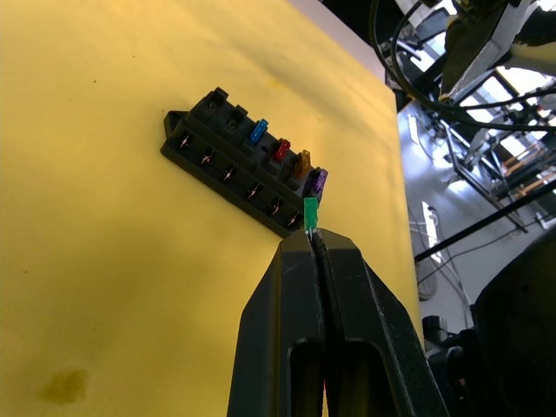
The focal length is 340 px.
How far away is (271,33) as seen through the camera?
376 millimetres

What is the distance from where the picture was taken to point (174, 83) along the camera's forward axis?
0.750 ft

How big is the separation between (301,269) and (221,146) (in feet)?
0.412

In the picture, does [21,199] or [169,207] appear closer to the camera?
[21,199]

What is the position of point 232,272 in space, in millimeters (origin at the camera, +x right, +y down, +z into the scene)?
(-22, 33, 170)

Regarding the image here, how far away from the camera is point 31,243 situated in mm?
125

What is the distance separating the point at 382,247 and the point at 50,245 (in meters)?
0.215

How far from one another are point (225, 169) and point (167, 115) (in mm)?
48

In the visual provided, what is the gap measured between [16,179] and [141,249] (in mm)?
55

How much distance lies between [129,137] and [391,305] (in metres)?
0.161

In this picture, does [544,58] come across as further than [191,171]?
Yes

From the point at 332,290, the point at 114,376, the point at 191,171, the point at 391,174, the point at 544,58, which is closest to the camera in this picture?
the point at 332,290

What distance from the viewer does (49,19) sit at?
0.635ft

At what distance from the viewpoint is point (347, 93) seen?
0.409 metres

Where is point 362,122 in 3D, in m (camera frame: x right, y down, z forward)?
(0.095, -0.094, 0.385)

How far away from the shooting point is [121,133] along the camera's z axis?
17.9 cm

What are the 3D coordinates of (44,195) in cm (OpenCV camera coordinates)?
(-9.4, -0.4, 13.7)

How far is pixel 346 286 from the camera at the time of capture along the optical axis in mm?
67

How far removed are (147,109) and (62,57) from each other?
50mm

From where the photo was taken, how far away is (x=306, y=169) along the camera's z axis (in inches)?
7.69

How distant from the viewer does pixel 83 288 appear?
0.126 metres

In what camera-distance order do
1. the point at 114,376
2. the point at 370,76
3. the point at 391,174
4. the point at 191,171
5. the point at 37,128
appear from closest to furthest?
1. the point at 114,376
2. the point at 37,128
3. the point at 191,171
4. the point at 391,174
5. the point at 370,76

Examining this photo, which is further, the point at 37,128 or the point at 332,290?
the point at 37,128
